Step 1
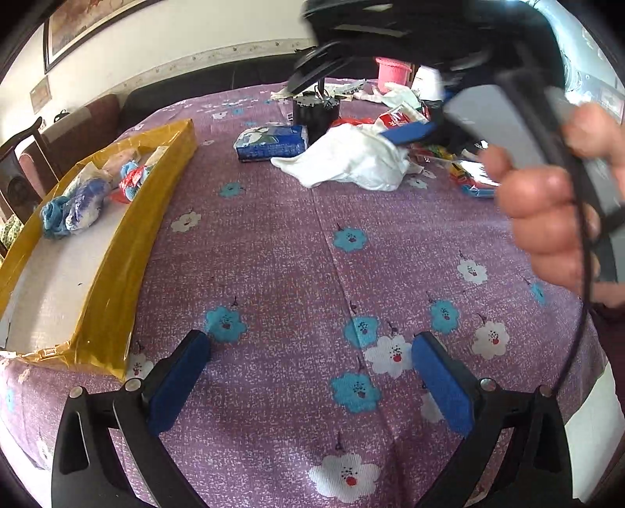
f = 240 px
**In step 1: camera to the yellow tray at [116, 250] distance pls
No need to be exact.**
By my estimate, the yellow tray at [116, 250] is 10 cm from the camera.

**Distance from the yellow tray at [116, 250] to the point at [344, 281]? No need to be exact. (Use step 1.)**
The straight-line distance between the point at [344, 281] and the yellow tray at [116, 250] is 13 cm.

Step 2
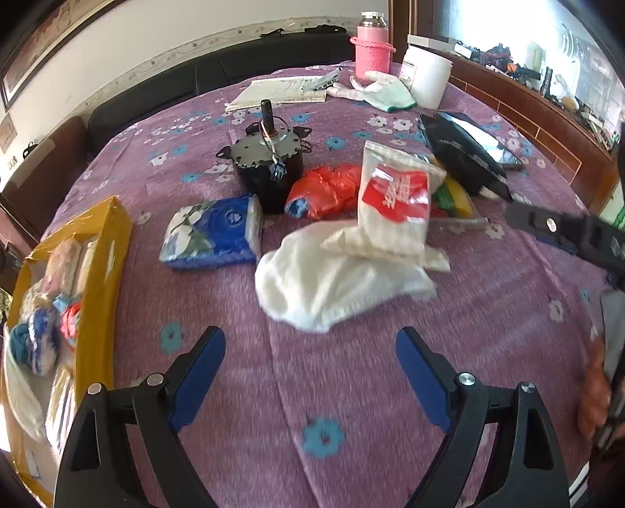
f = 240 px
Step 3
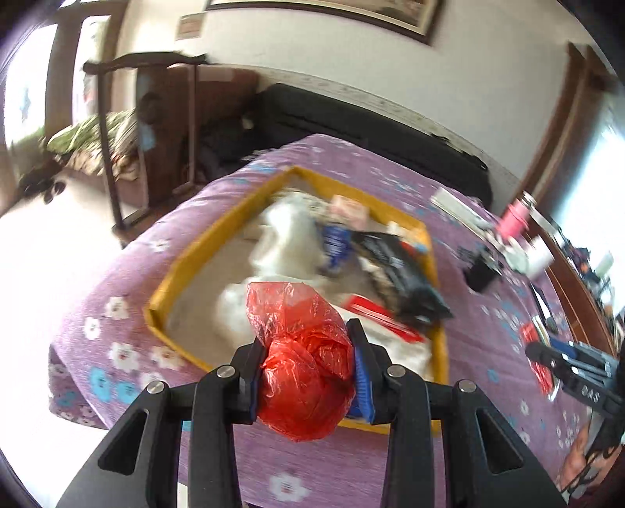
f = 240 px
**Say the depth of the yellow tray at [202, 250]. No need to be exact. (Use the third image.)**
The range from the camera to the yellow tray at [202, 250] is 20 cm.

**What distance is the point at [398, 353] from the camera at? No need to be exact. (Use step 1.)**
By my estimate, the point at [398, 353] is 11 cm from the camera.

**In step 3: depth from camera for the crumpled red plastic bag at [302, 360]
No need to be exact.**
The image puts the crumpled red plastic bag at [302, 360] at a depth of 8 cm.

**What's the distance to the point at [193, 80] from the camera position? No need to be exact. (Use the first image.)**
The camera sees the point at [193, 80] at a depth of 106 cm.

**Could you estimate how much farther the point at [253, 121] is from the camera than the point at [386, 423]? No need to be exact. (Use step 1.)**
Relative to the point at [386, 423], the point at [253, 121] is further back by 24 cm.

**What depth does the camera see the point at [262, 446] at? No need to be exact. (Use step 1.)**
By my estimate, the point at [262, 446] is 8 cm from the camera.

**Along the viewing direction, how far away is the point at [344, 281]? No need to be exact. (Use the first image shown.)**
The estimated depth of the point at [344, 281] from the camera is 13 cm.

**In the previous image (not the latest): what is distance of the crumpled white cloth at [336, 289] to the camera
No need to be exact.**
The crumpled white cloth at [336, 289] is at a depth of 13 cm.

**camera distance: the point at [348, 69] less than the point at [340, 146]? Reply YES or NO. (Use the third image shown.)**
NO

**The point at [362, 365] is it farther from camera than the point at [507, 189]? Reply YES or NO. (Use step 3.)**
NO

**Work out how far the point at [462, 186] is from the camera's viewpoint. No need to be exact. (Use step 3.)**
From where the picture was taken, the point at [462, 186] is about 142 cm away.

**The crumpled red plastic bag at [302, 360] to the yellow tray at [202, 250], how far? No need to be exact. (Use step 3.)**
The crumpled red plastic bag at [302, 360] and the yellow tray at [202, 250] are 16 cm apart.

